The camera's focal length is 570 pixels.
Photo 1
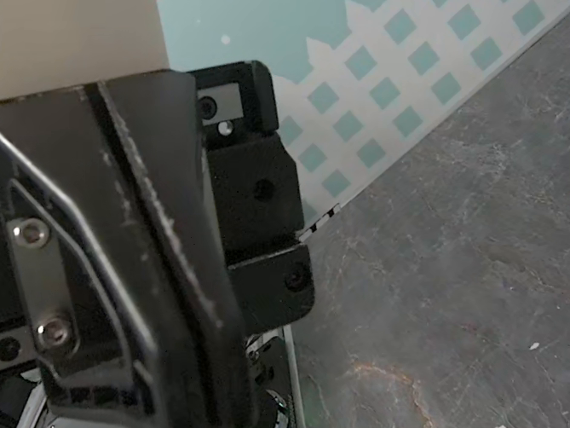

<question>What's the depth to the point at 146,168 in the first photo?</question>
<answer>95 millimetres</answer>
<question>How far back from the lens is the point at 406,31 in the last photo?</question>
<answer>687 millimetres</answer>
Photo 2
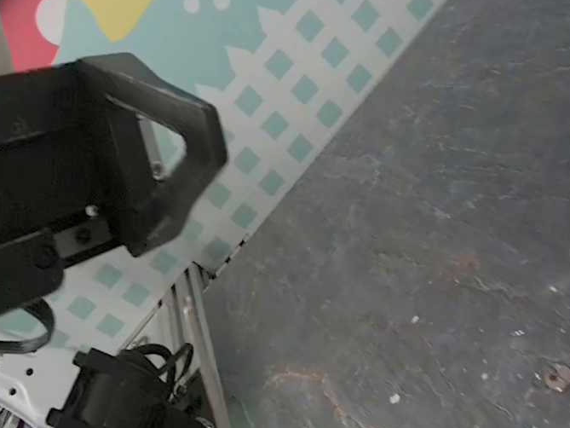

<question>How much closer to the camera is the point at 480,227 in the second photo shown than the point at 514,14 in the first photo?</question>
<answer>236 millimetres</answer>
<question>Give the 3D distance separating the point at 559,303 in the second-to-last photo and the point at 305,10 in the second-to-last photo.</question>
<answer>411 millimetres</answer>
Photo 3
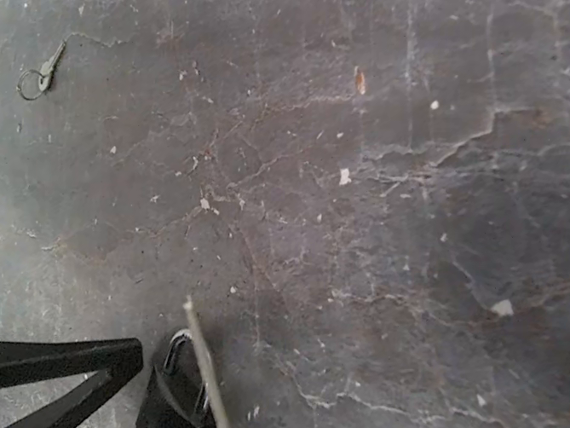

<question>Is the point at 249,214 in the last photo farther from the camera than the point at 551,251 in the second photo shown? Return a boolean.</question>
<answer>False</answer>
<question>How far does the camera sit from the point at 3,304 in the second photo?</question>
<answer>175 millimetres</answer>
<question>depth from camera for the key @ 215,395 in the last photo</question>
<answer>201 millimetres</answer>
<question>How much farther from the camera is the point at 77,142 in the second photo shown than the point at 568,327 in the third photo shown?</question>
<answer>76 millimetres</answer>
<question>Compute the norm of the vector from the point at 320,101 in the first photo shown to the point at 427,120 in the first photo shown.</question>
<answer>143 millimetres</answer>
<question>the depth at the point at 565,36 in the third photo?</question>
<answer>121 millimetres</answer>
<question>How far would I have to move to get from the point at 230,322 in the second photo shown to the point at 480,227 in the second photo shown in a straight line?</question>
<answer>315 millimetres</answer>
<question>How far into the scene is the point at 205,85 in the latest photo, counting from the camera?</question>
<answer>207 millimetres</answer>
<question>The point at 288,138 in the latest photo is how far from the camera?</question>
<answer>177 millimetres</answer>
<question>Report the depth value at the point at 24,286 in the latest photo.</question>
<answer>328 millimetres</answer>
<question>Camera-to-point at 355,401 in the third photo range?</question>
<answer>160 millimetres</answer>
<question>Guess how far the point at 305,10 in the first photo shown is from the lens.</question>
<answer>663 millimetres</answer>
